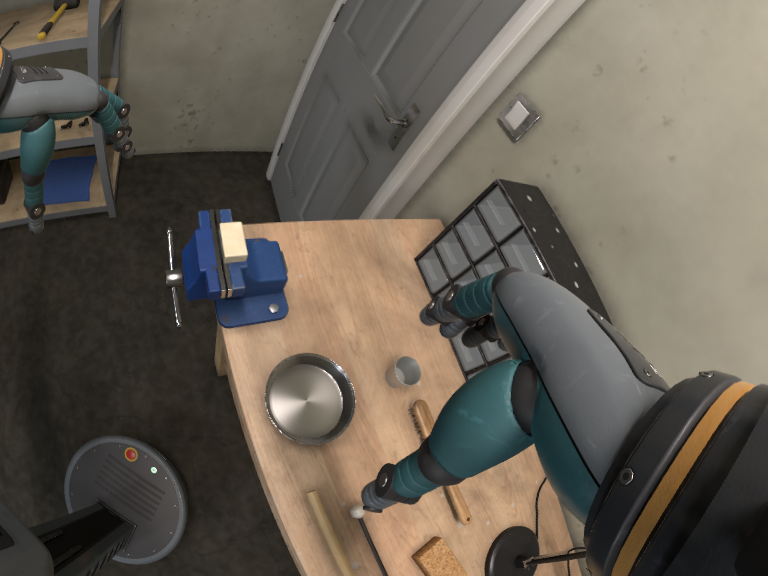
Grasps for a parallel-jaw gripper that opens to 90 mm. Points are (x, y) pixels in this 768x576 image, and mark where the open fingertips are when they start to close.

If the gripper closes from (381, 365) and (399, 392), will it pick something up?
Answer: Yes

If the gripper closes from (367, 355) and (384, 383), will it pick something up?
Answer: No

